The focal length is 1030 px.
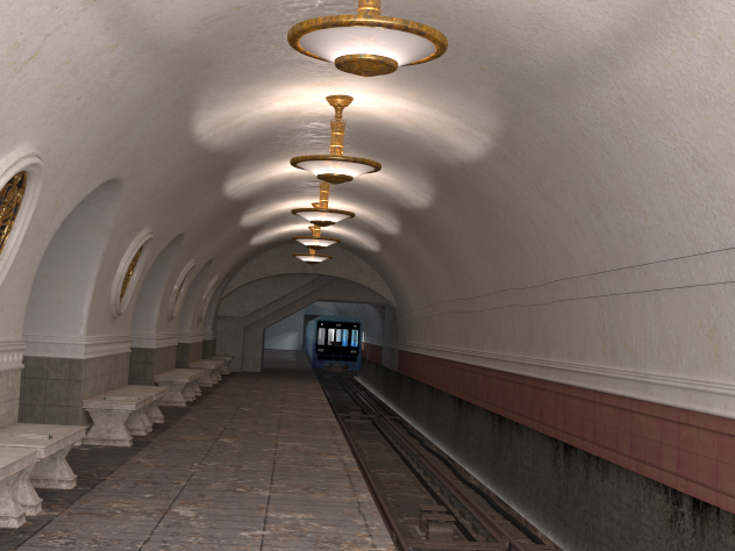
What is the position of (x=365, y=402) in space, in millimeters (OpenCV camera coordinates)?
(-63, 4273, 34643)

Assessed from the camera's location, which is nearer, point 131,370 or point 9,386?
point 9,386

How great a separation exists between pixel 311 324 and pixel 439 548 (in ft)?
138

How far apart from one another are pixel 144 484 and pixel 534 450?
21.1ft

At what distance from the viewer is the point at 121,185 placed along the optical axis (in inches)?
420

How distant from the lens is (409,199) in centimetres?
1692

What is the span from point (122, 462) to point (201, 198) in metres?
5.52

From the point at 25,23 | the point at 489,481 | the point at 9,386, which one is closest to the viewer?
the point at 25,23

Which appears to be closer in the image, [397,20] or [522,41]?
[397,20]

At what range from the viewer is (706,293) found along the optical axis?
7938 mm

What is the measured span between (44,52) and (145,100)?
2468 millimetres

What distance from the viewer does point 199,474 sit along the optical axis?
987cm

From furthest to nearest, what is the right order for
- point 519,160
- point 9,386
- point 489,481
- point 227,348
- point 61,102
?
point 227,348
point 489,481
point 519,160
point 9,386
point 61,102

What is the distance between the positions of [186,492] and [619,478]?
4.35 m

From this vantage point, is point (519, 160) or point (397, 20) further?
point (519, 160)

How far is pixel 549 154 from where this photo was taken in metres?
9.89

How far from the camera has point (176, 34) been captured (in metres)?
7.73

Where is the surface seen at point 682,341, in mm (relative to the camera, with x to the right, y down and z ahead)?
(2590, 541, 8545)

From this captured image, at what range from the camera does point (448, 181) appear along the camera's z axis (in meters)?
14.0

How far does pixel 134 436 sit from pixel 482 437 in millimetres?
6986

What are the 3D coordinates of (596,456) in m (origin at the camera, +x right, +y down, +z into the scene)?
(2.46, 1.95, 11.18)

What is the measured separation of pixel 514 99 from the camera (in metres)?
9.30

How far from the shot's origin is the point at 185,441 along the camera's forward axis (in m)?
12.6
